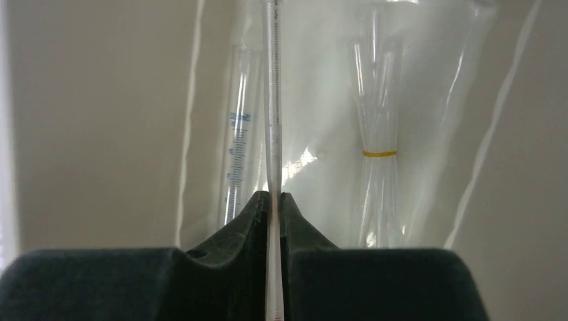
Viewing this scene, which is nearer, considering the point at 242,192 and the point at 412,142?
the point at 412,142

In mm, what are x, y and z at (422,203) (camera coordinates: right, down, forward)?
(99, 30, 210)

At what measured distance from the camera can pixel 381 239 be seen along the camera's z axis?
223 millimetres

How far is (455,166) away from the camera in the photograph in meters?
0.20

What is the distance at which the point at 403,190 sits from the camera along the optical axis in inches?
8.33

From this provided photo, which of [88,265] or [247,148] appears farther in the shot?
[247,148]

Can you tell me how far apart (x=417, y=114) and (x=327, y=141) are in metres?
0.07

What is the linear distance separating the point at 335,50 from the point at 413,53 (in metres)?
0.05

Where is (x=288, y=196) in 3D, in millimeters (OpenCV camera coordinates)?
(1, 16, 134)

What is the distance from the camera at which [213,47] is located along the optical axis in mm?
208

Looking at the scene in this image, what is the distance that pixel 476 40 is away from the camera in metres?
0.18

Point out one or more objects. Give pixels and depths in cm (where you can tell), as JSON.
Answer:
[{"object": "graduated cylinder", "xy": [238, 148], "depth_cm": 24.0}, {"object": "thin glass rod", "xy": [271, 100]}, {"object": "yellow band", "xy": [380, 154]}]

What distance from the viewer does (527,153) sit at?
0.613ft

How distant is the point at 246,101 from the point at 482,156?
17.3 centimetres

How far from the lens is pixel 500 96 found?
7.24 inches

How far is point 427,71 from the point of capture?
192mm

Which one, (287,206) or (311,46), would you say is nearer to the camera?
(287,206)

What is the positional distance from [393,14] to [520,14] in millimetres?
72
